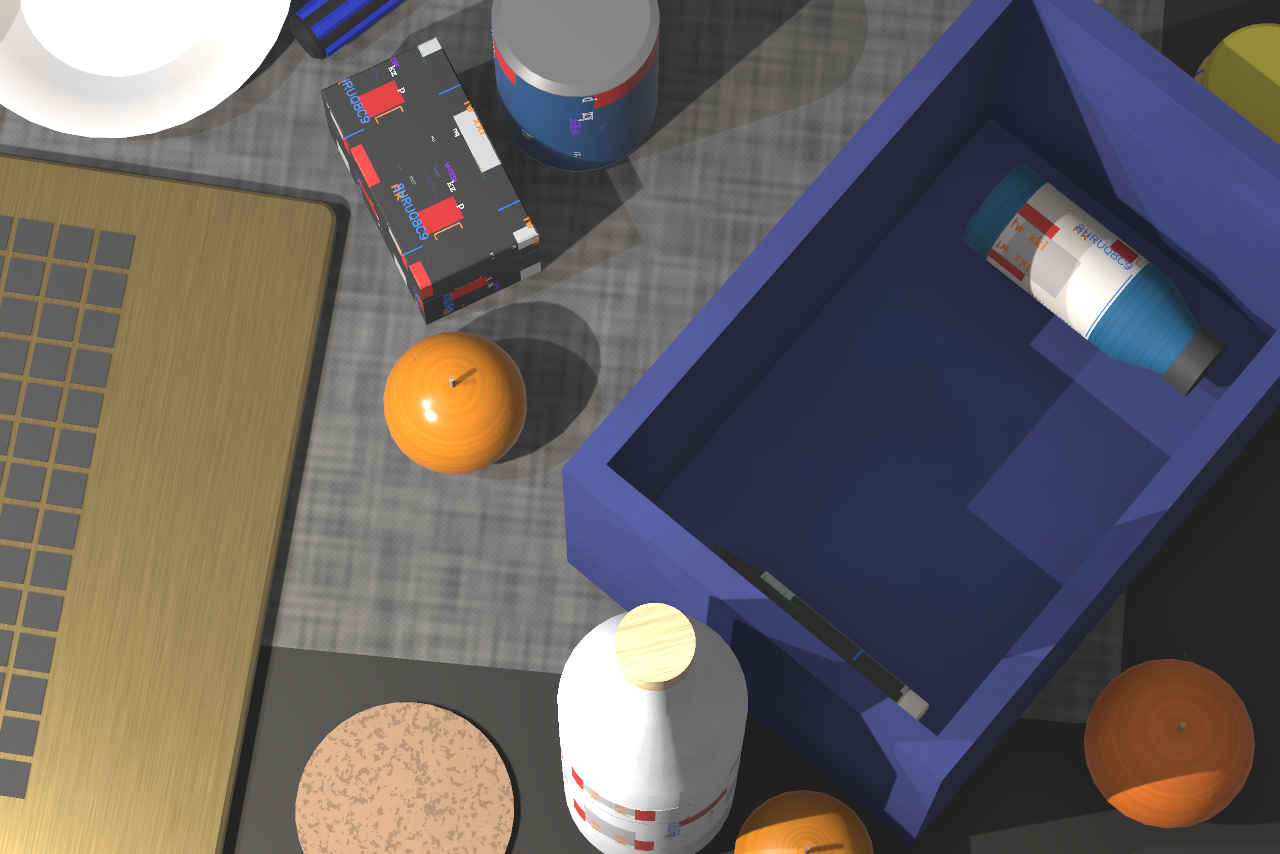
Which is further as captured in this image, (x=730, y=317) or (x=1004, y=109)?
(x=1004, y=109)

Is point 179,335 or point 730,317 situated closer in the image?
point 730,317

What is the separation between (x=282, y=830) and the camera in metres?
1.727

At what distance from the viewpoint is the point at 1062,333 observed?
70.23 inches

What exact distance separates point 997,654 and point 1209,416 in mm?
194

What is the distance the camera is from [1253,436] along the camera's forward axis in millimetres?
1775

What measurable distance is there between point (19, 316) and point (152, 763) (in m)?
0.216

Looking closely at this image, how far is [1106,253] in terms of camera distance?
5.735 feet

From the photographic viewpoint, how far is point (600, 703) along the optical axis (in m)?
1.516

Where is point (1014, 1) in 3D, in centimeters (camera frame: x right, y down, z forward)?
(15.9, -18.0, 165.3)

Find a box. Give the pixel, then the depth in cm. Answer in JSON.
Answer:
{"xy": [432, 180], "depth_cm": 174.5}

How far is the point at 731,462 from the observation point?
5.799 ft

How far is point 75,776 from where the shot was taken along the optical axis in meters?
1.720

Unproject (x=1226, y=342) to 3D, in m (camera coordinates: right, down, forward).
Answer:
(0.268, -0.039, 1.783)

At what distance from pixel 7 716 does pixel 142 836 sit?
0.266 feet

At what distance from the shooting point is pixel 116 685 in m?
1.731

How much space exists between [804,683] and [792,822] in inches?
3.90
